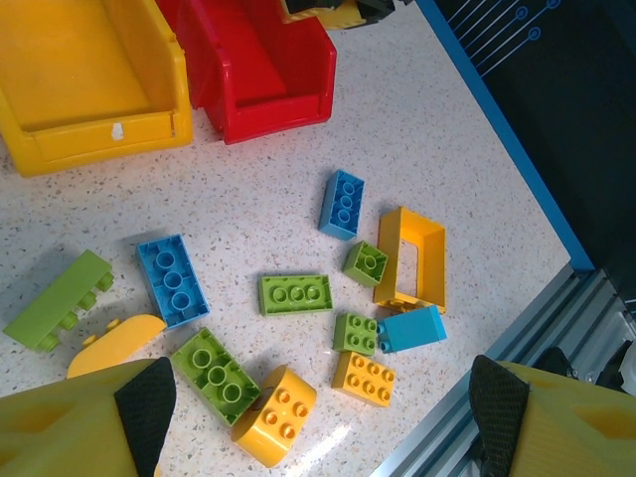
[request] Would a person carrying the yellow brick near (361, 378) over to the blue lego near (171, 278) have to move it toward the right or the left side of the photo?
[reply] Left.
[request] Is the yellow brick near (361, 378) wider than what fits between fingers that open to 80 mm? (Y/N)
[reply] N.
[request] camera frame: the location of the blue brick near (402, 332) relative to the yellow brick near (361, 378), as left/right, up/down, forward/back distances? Measure in millimetres.
[reply] 41 mm to the right, 31 mm up, 29 mm forward.
[request] In the wrist camera image, which vertical direction is the blue lego near (171, 278) from the yellow brick near (361, 378)? Reply with down or up.
[reply] Up.
